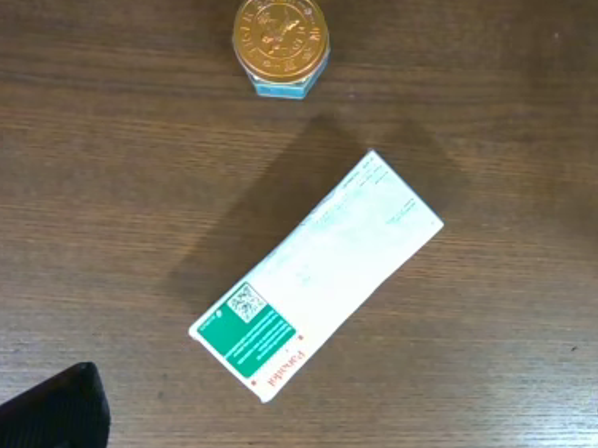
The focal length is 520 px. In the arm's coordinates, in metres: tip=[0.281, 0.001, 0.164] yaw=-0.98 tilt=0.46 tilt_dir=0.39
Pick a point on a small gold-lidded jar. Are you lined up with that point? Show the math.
Small gold-lidded jar: pixel (280, 30)
Going straight down, the gripper lands at: (327, 276)
Offset right in the image: about -0.022 m
Offset up in the image: about 0.107 m
Image right, in the arm's axes = (cos(yaw), sin(yaw)) = (cos(-0.98), sin(-0.98)) = (0.557, -0.830)
Image up, in the arm's axes = (-sin(yaw), cos(yaw)) = (0.830, 0.557)
Move = offset right * image right + offset up * image up = -0.022 * (0.557, -0.830) + 0.107 * (0.830, 0.557) = (0.077, 0.078) m
Target = tip + move = (0.281, 0.001) + (0.077, 0.078) = (0.358, 0.079) m
Length of the move = sqrt(0.077^2 + 0.078^2) = 0.110 m
Lined up (within 0.02 m)? 0.110 >= 0.02, so no
